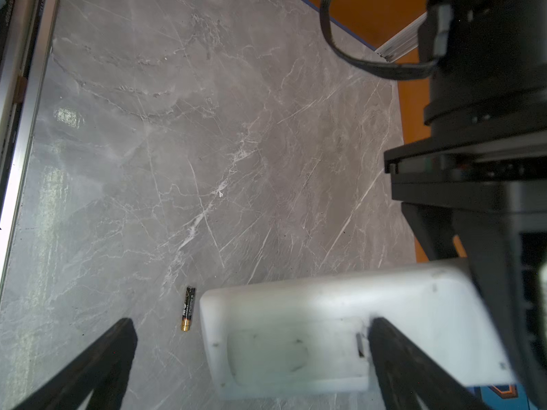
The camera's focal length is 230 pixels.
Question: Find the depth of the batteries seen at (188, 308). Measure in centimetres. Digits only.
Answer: 26.7

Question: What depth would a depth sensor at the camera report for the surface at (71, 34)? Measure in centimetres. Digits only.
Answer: 23.2

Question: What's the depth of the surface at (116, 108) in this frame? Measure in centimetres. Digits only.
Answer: 24.8

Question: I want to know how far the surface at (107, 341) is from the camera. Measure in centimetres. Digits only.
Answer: 7.4

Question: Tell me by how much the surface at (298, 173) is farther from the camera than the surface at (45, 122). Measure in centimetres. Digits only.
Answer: 18.8

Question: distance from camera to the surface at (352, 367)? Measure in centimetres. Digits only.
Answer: 10.2

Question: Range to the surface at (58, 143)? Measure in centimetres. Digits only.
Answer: 21.5

